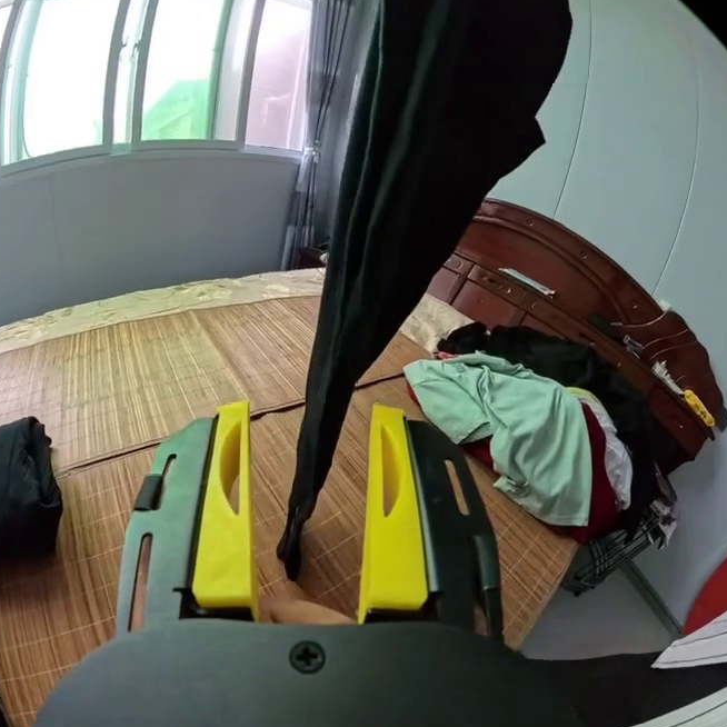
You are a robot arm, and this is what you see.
the spot at 105,209 depth	151.7 cm
closest to lens, the spot at 527,425 or the spot at 497,360	The spot at 527,425
viewer distance to the spot at 136,341	97.4 cm
the spot at 505,271 minus the spot at 236,355 depth	54.9 cm
camera depth of the spot at 296,173	245.1 cm
